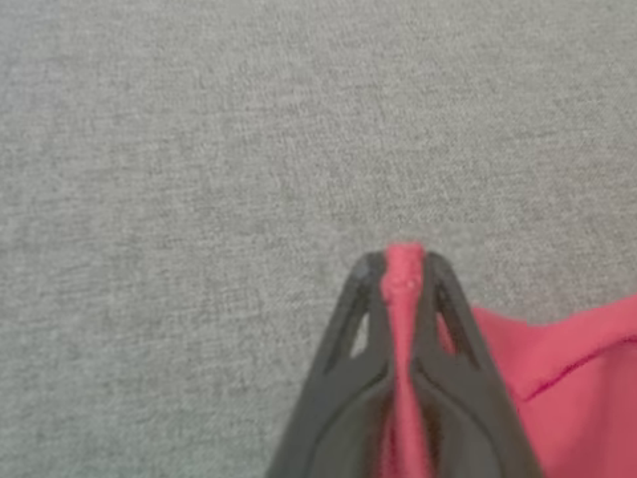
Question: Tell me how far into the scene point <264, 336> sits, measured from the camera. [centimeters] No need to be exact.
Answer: Around 14 cm.

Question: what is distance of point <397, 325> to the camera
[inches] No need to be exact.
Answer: About 3 in.

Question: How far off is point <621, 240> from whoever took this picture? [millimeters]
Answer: It's about 151 mm away.

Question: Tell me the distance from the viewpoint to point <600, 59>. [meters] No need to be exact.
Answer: 0.20 m or so.

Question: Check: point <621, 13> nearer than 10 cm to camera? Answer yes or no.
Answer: no

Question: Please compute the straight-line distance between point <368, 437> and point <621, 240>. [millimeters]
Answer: 107 mm or so.

